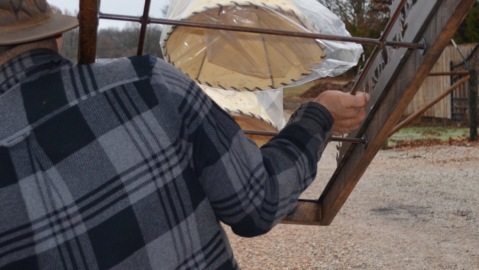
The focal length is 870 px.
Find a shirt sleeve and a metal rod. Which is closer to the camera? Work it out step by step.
Shirt sleeve: pixel (250, 166), depth ~ 161.1 cm
Metal rod: pixel (261, 29), depth ~ 193.6 cm
Compare the depths: 161.1 < 193.6
Closer: shirt sleeve
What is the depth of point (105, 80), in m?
1.620
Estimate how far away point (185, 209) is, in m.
1.612
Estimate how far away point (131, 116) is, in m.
1.602
